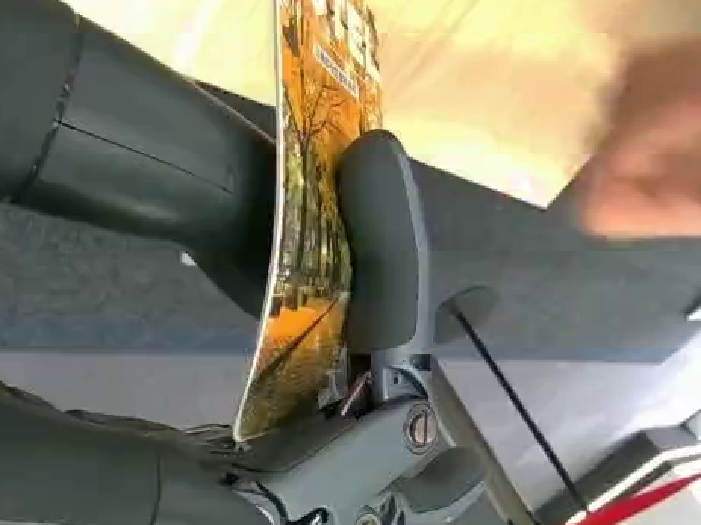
**Question:** what depth is pixel (666, 465) at
A) 896 cm
B) 2917 cm
C) 497 cm
D) 1617 cm
**Answer:** C)

**Question:** Say the depth of pixel (61, 374).
A) 165 cm
B) 314 cm
C) 87 cm
**Answer:** A)

**Question:** Give me the depth of pixel (465, 279).
A) 155 cm
B) 223 cm
**Answer:** B)

**Question:** the depth at pixel (188, 12)?
A) 16 cm
B) 32 cm
C) 64 cm
**Answer:** B)

**Question:** I'd like the distance from the camera to pixel (615, 372).
A) 695 cm
B) 373 cm
**Answer:** B)

**Question:** How far is pixel (108, 371) from where the picture was taken?
A) 172 cm
B) 20 cm
C) 41 cm
D) 84 cm
**Answer:** A)

**Question:** depth of pixel (509, 271)
A) 1393 cm
B) 233 cm
C) 423 cm
D) 768 cm
**Answer:** B)

